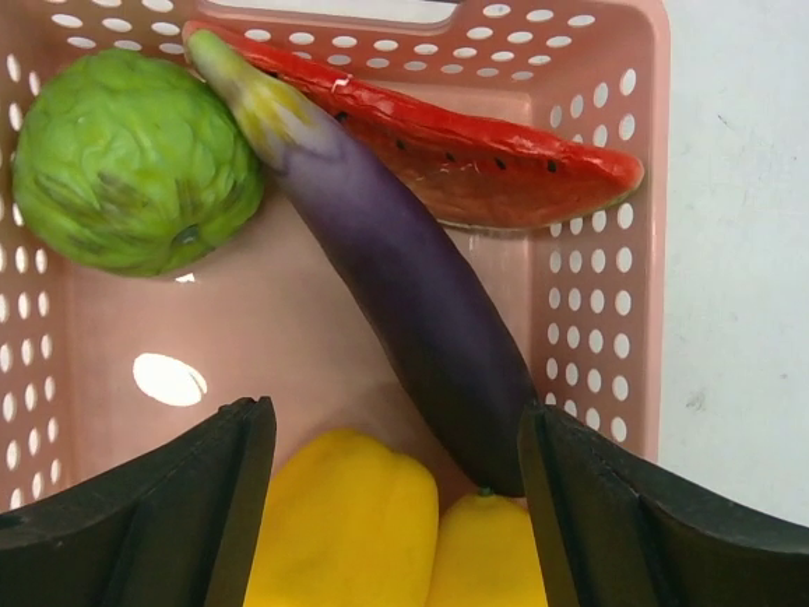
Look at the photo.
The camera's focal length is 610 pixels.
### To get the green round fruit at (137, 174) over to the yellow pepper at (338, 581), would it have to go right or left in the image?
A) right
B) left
A

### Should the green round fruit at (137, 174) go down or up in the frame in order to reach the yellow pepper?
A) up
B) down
B

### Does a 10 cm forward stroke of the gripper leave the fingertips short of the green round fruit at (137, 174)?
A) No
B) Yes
A

